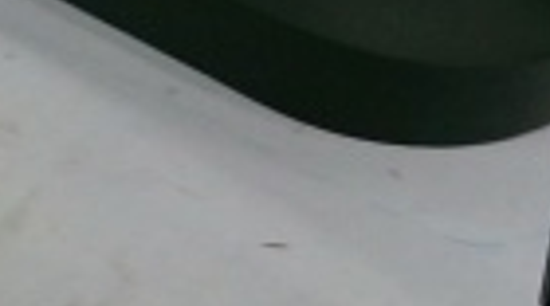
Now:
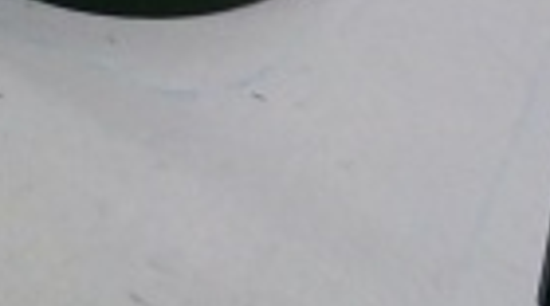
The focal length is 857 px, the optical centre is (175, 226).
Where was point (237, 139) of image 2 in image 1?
out of view
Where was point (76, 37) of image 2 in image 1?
[354, 170]
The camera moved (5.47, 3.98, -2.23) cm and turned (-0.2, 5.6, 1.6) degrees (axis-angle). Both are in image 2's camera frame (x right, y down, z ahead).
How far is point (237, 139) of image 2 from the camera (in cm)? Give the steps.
Match in image 1: out of view, so can't triangulate
Depth by eye ≈ 23.4 cm
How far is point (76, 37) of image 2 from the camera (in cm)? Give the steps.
Match in image 1: (354, 170)
Lens distortion: small
With the camera's turn undone = (354, 170) rotated by (0.2, -5.6, -1.6) degrees = (266, 164)
Shift in x = 266 − 76 = 190 px
Pixels from centre = 266 − 175 = 91 px
Depth = (focal length × move right − pixels from centre × move ahead) ÷ shift = (857 × 5.47 − 91 × (-2.23)) ÷ 190 = (4687.79 − (-202.93)) ÷ 190 = 4890.72 ÷ 190 = 25.7 cm
